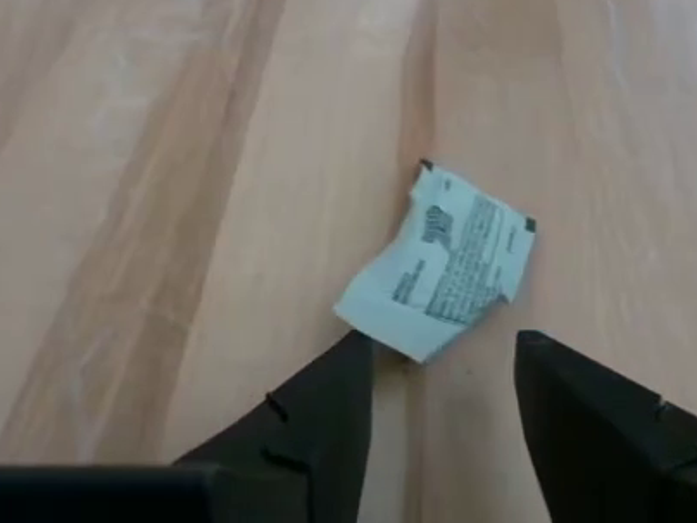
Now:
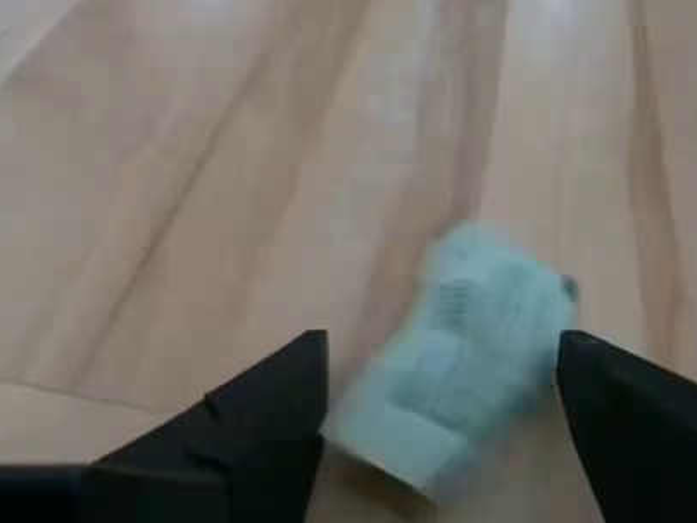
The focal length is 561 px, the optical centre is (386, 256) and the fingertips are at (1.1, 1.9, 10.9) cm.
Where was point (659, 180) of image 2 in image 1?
[427, 75]
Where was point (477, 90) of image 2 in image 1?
out of view
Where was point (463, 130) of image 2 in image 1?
[253, 13]
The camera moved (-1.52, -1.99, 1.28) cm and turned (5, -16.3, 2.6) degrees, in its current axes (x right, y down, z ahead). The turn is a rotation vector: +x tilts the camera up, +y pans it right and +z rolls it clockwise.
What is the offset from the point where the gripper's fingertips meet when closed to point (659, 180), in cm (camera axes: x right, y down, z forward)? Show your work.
In image 1: (427, 75)
Lens distortion: small
Corrected for the turn = (427, 75) rotated by (-5, 16.3, -2.6) degrees = (585, 113)
Disparity in x = 585 - 659 = -74 px
Pixels from centre = 585 - 386 = 199 px
Depth = (focal length * move right - pixels from centre * move ahead) / disparity = (561 * (-1.52) - 199 * 1.28) / (-74) = (-852.72 - 254.72) / (-74) = -1107.44 / (-74) = 15.0 cm
Right of the camera = (x - centre x) * depth / focal length = (659 - 386) * 15.0 / 561 = 7.3 cm
Down from the camera = (y - centre y) * depth / focal length = (180 - 256) * 15.0 / 561 = -2.0 cm
From the fingertips = (right, down, depth) - fingertips = (7.3, -2.0, 15.0) - (1.1, 1.9, 10.9) = (6.2, -3.9, 4.1) cm
Is that point where the fingertips would close? no
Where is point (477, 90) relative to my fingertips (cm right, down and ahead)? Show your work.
In image 1: out of view, so can't triangulate
Depth: about 16.4 cm
Right of the camera = (x - centre x) * depth / focal length = (477 - 386) * 16.4 / 561 = 2.7 cm
Down from the camera = (y - centre y) * depth / focal length = (90 - 256) * 16.4 / 561 = -4.9 cm
From the fingertips = (right, down, depth) - fingertips = (2.7, -4.9, 16.4) - (1.1, 1.9, 10.9) = (1.6, -6.8, 5.5) cm
Is that point where the fingertips would close? no
